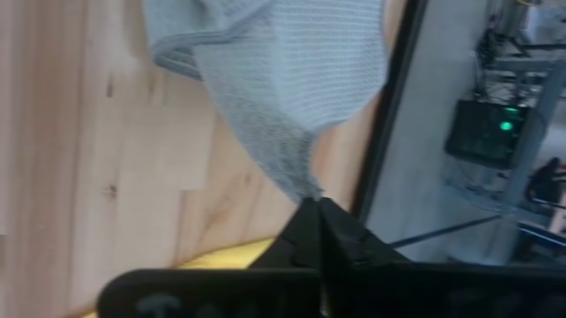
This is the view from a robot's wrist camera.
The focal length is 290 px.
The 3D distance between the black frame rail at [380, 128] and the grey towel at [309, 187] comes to 30.0 cm.
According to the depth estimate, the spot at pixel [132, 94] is 20.6 cm from the camera.
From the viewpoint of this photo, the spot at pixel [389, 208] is 218.0 cm away.
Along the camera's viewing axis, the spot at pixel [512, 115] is 212.6 cm out.
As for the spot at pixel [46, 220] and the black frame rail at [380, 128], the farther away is the black frame rail at [380, 128].
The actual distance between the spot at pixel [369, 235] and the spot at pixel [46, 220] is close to 22.3 cm.
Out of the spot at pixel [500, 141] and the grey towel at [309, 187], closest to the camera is the grey towel at [309, 187].
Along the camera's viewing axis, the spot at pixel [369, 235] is 7.4 cm out.
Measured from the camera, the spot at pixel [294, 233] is 7.5 cm away.
